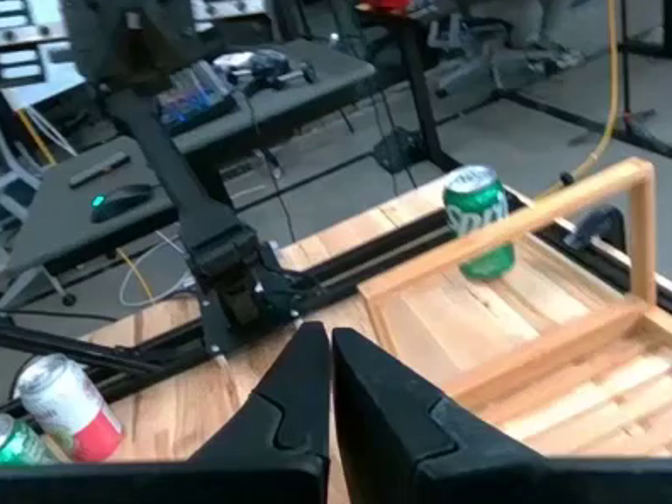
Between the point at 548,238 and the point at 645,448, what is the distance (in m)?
0.298

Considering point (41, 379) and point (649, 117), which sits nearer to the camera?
point (41, 379)

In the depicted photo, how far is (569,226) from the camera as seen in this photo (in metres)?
0.662

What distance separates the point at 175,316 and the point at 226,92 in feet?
1.614

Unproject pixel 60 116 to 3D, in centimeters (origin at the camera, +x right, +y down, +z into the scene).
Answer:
(-163.6, -80.6, 311.7)

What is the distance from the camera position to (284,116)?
1.014 metres

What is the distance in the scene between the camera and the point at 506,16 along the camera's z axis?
3.239m

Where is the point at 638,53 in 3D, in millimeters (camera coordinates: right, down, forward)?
(1619, -1069, 3083)

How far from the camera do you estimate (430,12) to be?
2345 millimetres

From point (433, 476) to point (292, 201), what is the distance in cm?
287.3

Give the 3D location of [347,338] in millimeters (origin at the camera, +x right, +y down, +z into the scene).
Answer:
(2, 15, 97)

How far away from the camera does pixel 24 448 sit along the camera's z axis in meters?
0.488

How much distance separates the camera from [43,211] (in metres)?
1.184

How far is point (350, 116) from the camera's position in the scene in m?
3.626

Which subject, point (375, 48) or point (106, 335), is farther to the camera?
point (375, 48)

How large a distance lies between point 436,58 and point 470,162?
1.147 m

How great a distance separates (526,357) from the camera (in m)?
0.517

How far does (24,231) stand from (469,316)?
3.106 ft

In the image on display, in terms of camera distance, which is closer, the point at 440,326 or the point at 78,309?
the point at 440,326

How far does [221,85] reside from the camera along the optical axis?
1108 millimetres

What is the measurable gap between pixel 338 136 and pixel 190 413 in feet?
9.807

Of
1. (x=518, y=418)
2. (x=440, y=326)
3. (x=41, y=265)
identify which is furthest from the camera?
(x=41, y=265)

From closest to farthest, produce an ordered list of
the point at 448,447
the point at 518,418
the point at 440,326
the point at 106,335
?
the point at 448,447 < the point at 518,418 < the point at 440,326 < the point at 106,335
